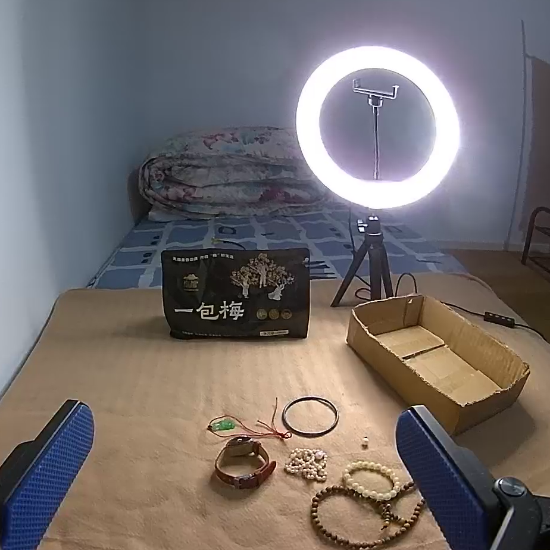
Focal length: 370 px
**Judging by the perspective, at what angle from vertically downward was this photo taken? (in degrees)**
67 degrees.

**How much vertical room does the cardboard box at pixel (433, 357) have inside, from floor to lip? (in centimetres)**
6 cm.

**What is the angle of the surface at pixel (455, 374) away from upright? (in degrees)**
85 degrees.

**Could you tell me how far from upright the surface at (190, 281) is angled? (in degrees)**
15 degrees.

